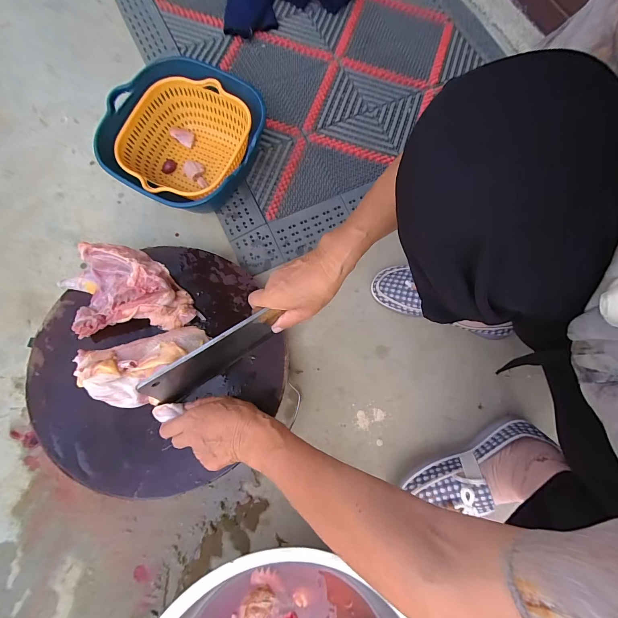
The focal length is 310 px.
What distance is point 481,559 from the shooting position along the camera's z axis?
0.639 feet

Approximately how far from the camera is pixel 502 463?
42.2cm

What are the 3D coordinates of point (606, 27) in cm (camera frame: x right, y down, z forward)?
(18.5, -17.5, 19.5)

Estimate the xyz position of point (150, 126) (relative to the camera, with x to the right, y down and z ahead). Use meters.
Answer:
(-0.282, -0.325, 0.559)

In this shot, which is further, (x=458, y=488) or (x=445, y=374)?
(x=445, y=374)

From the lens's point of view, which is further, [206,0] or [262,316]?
[206,0]

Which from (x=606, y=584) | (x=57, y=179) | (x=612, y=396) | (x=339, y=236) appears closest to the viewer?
(x=606, y=584)

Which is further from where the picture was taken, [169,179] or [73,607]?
[169,179]

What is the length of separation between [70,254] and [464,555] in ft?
2.223

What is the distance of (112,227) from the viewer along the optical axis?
22.52 inches

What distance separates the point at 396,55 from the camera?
0.697m

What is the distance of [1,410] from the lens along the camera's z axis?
0.476m

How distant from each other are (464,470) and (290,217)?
19.11 inches

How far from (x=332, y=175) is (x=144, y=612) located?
0.736 m

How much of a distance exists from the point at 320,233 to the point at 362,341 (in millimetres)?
211

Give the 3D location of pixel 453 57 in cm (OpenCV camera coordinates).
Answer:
(32.4, -56.3, 70.3)

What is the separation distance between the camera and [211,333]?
0.480 meters

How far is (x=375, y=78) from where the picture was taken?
26.59 inches

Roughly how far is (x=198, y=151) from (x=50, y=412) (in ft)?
1.622

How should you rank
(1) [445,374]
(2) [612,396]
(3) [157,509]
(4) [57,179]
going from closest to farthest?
(2) [612,396] < (3) [157,509] < (1) [445,374] < (4) [57,179]

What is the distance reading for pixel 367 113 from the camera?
25.31 inches

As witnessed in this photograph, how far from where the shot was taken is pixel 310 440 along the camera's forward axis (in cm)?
49.0

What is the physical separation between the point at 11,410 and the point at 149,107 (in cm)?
54.1
